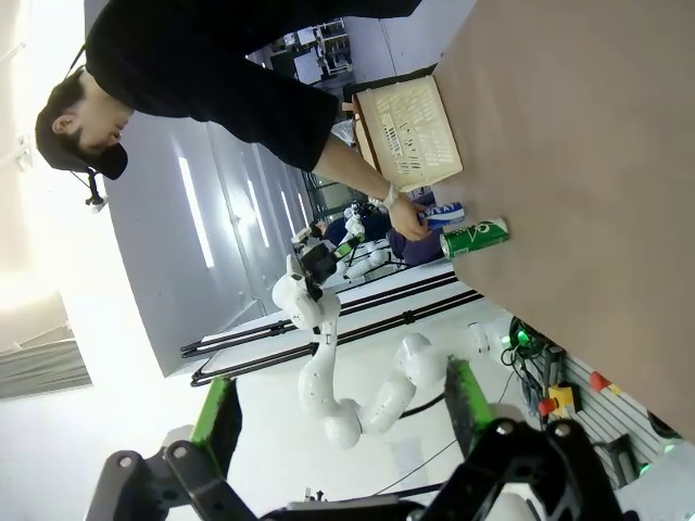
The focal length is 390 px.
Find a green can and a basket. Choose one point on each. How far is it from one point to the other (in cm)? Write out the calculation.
Green can: at (485, 233), depth ≈ 72.6 cm
Basket: at (414, 151), depth ≈ 90.0 cm
Gap across the image ≈ 24.0 cm
Depth gap = 90.0 - 72.6 = 17.4 cm
Total distance = √(gap across the image² + depth gap²) = √(24.0² + 17.4²) = 29.6 cm
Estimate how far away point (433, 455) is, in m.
1.694
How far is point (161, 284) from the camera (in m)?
2.633
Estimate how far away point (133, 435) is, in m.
2.228
